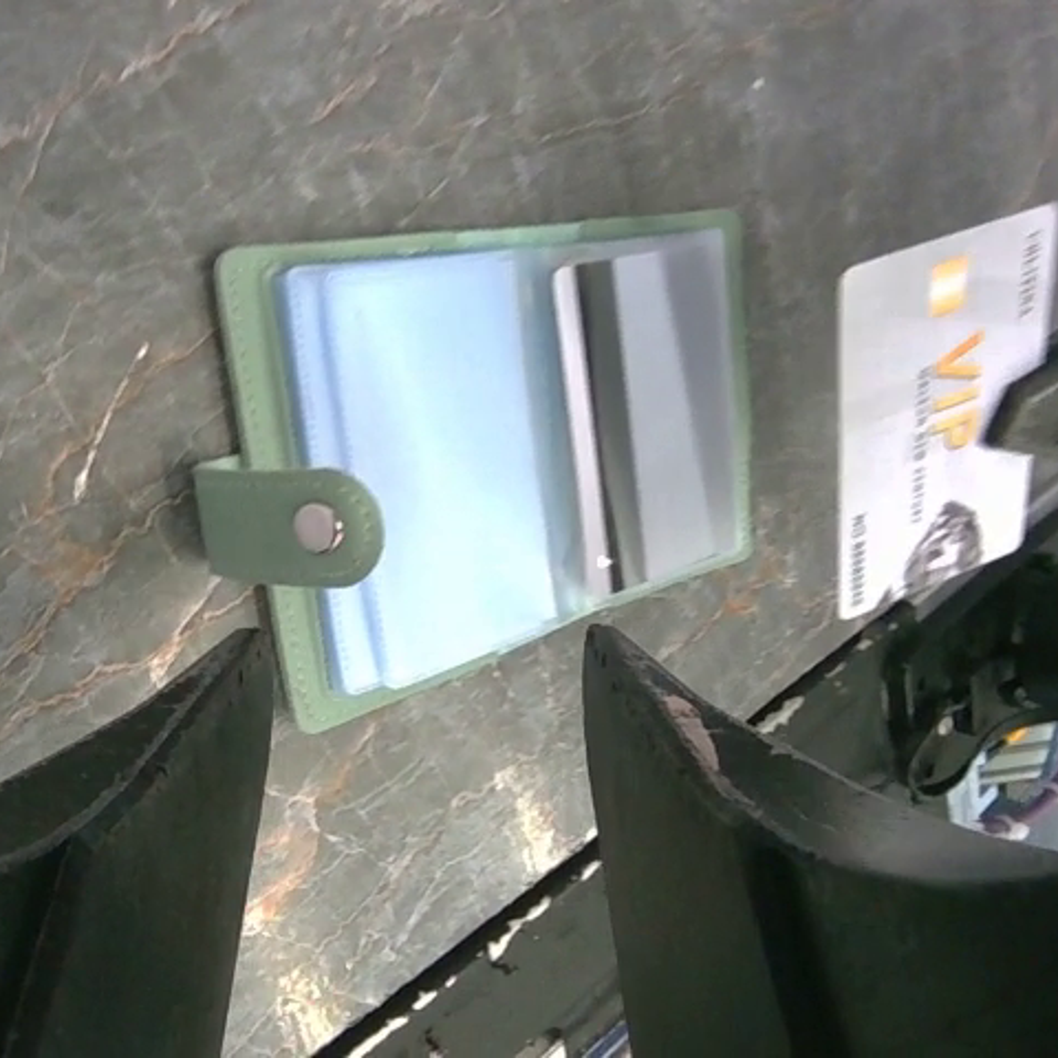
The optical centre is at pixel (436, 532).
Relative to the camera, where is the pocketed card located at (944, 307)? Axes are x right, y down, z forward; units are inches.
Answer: [4.1, -1.8, 7.7]
